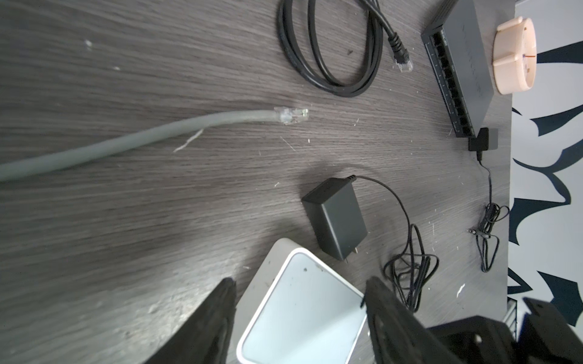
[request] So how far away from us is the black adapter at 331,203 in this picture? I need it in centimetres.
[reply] about 14.6 cm
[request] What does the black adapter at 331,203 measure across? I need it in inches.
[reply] about 1.5 in
